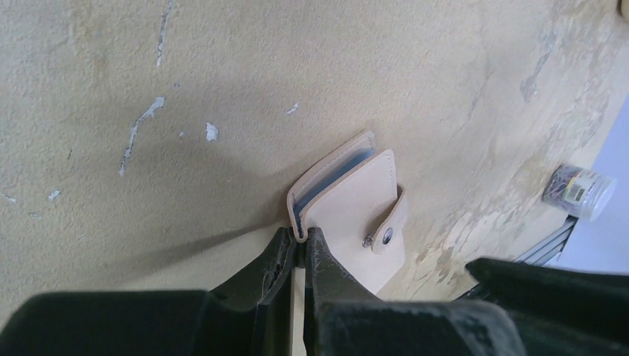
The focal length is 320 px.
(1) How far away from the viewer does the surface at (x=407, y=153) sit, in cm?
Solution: 20.2 centimeters
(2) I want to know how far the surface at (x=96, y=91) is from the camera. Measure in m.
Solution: 0.096 meters
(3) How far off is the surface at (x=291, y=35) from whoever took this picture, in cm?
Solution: 12.5 centimeters
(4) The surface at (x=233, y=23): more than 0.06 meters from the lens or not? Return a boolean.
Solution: true
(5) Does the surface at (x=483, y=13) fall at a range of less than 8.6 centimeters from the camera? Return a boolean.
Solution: false
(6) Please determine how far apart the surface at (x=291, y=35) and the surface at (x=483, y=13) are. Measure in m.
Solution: 0.137 meters
